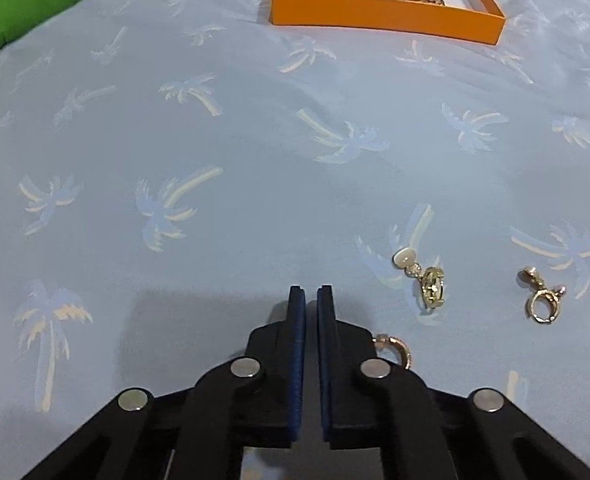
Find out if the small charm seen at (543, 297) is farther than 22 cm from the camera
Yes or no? no
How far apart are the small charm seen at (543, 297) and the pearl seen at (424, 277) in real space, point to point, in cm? 5.6 cm
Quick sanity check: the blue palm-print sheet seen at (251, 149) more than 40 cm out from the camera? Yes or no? no
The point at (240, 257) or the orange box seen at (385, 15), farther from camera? the orange box seen at (385, 15)
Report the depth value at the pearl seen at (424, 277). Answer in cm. 13.7 cm
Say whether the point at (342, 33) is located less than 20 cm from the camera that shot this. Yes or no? no
